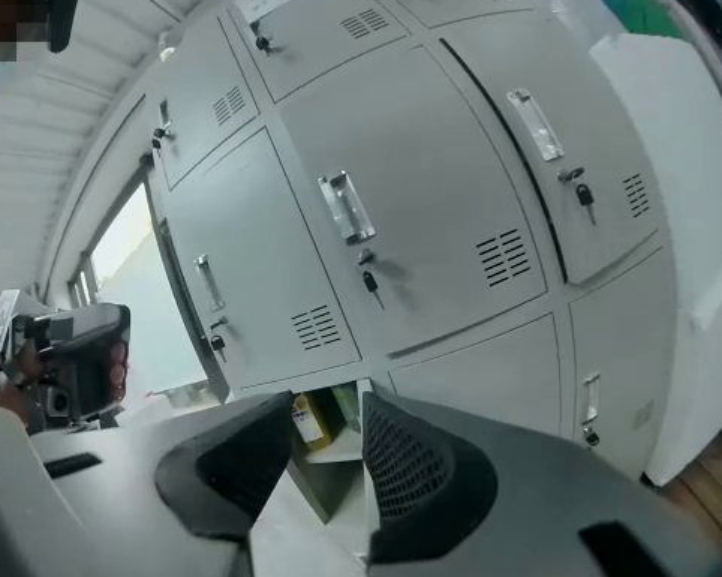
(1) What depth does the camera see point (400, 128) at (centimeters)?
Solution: 28.4 centimeters.
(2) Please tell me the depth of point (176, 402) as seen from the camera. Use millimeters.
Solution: Maybe 1816 millimeters.
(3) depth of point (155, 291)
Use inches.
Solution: I'd estimate 53.0 inches.
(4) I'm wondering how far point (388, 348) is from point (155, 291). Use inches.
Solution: Estimated: 75.9 inches.
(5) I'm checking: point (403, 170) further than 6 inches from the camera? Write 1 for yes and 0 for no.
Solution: 1
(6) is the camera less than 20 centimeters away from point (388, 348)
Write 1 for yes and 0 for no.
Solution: 0
